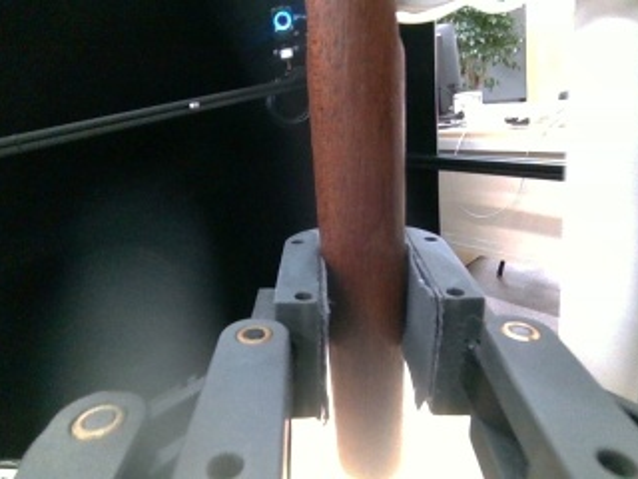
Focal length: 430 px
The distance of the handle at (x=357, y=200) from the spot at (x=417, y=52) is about 124 cm.
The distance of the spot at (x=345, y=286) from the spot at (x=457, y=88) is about 213 cm.
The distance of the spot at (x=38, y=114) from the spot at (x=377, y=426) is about 120 cm.
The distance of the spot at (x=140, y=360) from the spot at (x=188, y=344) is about 15 cm.
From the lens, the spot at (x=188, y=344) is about 140 cm away.
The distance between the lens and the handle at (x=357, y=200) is 9 cm.
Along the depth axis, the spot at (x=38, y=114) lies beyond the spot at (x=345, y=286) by 94 cm.
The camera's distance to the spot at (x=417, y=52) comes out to 120 cm.
